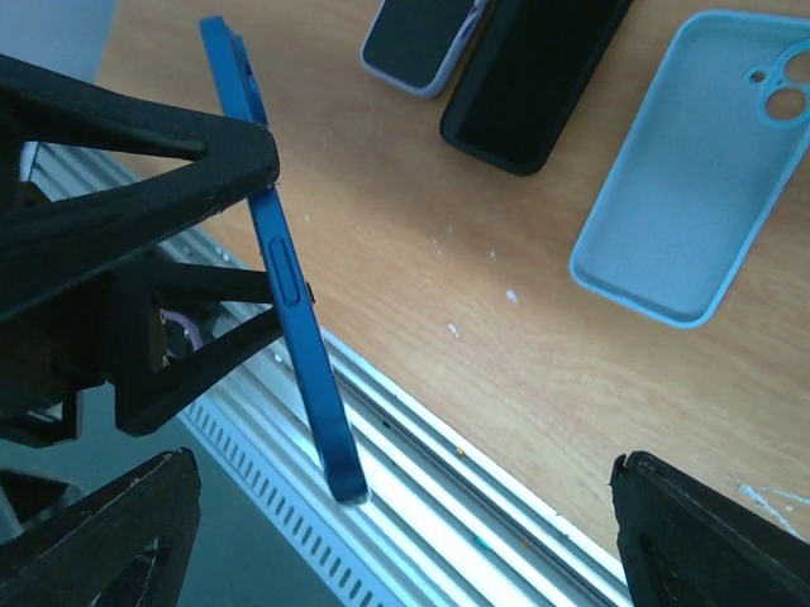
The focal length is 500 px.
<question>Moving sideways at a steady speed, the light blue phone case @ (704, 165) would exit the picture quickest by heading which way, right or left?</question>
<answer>right</answer>
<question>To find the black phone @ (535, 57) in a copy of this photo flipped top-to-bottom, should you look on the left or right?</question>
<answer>right</answer>
